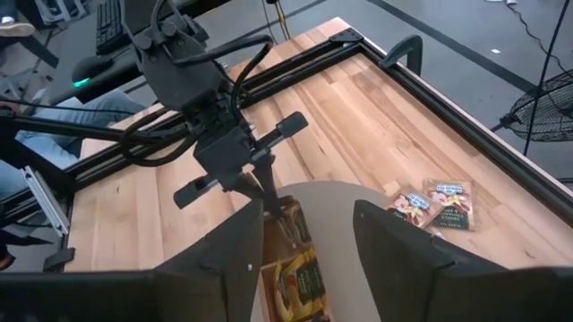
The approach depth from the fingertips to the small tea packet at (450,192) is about 27.3 cm.
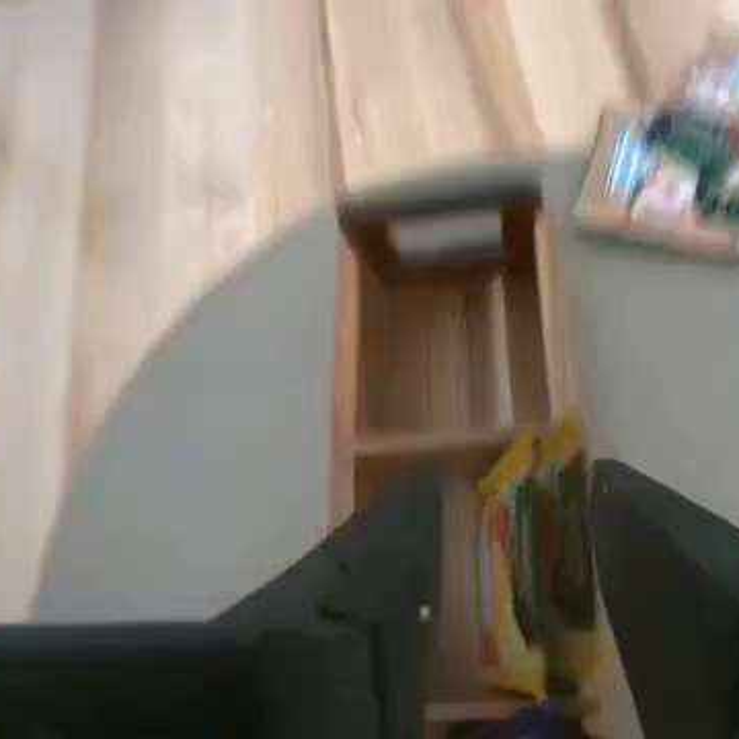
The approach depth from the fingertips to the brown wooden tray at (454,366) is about 14.8 cm.
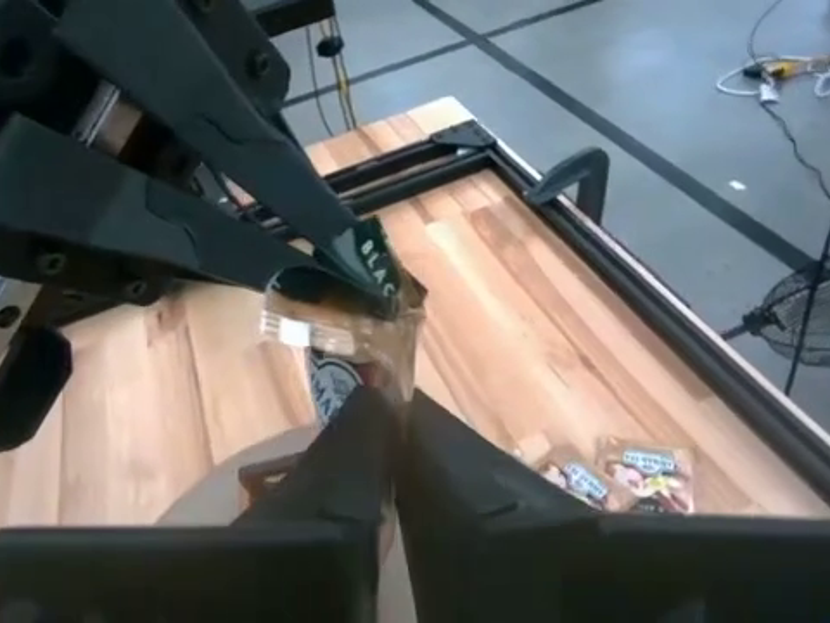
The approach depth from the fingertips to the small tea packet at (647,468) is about 23.5 cm.
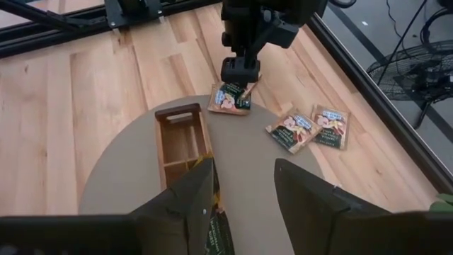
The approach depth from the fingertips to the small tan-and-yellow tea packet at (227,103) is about 31.3 cm.
